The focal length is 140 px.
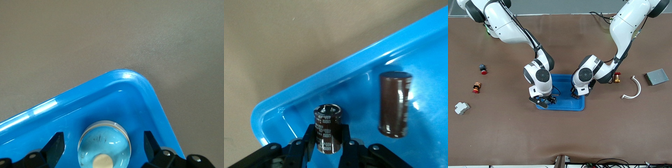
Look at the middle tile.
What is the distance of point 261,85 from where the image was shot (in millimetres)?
172

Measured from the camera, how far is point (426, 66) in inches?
5.26

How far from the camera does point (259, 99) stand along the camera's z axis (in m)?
0.179

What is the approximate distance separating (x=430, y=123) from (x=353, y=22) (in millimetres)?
137

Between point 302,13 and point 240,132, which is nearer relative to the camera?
point 302,13

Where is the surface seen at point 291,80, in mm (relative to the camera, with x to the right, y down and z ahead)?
(-52, -4, 163)

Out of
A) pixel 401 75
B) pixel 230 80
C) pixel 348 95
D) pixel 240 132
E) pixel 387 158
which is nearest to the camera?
pixel 387 158

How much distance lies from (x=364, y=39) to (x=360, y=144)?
0.333ft

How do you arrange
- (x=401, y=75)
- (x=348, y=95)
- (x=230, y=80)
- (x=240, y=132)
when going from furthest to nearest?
(x=240, y=132)
(x=230, y=80)
(x=348, y=95)
(x=401, y=75)

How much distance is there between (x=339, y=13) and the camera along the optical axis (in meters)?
0.134

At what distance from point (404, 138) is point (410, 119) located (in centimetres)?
2.6

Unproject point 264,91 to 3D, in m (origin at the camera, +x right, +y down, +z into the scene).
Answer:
(-0.091, 0.010, 0.174)

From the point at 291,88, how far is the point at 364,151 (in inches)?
3.34

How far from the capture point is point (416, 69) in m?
0.136

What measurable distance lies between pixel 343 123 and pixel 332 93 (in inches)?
1.60

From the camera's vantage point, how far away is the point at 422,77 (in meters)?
0.137

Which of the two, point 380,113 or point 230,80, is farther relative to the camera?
point 230,80

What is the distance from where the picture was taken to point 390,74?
130 mm

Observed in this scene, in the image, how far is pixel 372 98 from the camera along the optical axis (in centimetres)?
15.2

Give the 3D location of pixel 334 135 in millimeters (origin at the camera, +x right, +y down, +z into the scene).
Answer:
(-1, 52, 137)

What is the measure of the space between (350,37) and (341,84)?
0.165 feet

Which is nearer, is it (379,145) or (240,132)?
(379,145)

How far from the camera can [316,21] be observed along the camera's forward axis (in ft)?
0.459
